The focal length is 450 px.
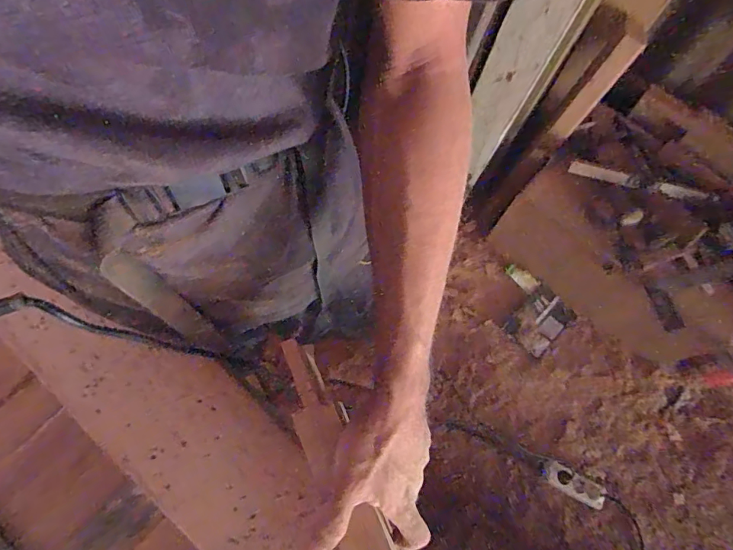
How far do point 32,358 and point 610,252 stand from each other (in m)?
1.214

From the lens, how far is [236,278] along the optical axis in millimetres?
403

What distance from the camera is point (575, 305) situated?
1313mm

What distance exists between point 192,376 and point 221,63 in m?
0.362

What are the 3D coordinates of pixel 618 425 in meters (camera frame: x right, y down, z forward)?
(0.700, 0.417, 1.260)

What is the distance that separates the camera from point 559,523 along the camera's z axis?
1122 millimetres

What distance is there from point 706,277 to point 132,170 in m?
1.291

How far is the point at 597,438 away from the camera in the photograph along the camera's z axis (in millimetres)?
1244

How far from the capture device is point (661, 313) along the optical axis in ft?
3.480

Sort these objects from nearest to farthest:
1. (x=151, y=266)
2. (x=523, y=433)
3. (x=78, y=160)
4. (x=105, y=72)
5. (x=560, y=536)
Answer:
1. (x=105, y=72)
2. (x=78, y=160)
3. (x=151, y=266)
4. (x=560, y=536)
5. (x=523, y=433)

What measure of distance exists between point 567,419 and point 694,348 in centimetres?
36.7

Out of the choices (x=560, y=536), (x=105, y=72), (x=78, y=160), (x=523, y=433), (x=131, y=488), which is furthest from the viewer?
(x=523, y=433)

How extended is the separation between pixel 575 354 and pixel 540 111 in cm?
67.5

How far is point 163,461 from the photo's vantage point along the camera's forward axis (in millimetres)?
475

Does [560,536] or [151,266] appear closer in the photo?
[151,266]

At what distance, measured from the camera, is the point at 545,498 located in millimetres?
1152

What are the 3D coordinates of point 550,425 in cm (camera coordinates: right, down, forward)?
(50.6, 41.3, 124.6)

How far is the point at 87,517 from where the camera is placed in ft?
3.132

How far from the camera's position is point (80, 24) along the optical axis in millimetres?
186

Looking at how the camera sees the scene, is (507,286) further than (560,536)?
Yes

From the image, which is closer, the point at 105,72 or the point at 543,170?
the point at 105,72

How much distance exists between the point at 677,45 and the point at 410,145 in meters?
1.177

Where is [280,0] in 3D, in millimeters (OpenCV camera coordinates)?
(-39, -125, 207)
